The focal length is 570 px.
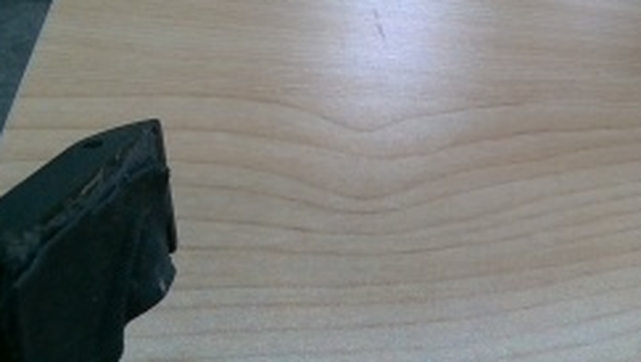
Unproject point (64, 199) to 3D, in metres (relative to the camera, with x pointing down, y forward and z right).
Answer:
(0.002, 0.068, -0.028)

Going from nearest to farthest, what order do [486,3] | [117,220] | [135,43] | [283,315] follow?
[117,220], [283,315], [135,43], [486,3]

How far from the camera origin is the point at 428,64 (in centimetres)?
19.3

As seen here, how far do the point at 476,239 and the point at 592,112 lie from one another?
3.05 inches

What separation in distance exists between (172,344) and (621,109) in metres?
0.163

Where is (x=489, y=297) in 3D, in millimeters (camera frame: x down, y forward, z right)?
(28, 137, 41)

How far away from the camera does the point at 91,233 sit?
7.2 cm

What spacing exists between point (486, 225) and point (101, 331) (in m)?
0.104

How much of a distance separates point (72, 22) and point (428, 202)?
0.123 meters

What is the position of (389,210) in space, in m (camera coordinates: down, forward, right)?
(0.008, 0.151, 0.018)

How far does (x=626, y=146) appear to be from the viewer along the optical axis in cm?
17.8

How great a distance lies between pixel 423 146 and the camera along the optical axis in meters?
0.167

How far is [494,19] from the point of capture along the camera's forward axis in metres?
0.218

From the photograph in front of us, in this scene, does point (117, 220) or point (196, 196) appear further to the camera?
point (196, 196)

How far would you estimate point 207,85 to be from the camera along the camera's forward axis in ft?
0.569

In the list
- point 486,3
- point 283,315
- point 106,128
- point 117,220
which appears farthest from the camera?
point 486,3

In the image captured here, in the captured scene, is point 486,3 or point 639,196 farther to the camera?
point 486,3

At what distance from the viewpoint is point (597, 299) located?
140 millimetres

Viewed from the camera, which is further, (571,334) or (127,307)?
(571,334)

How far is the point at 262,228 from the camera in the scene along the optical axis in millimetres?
144

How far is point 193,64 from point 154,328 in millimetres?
85

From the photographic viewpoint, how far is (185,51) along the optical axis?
0.598 feet

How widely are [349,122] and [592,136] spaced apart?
0.269ft
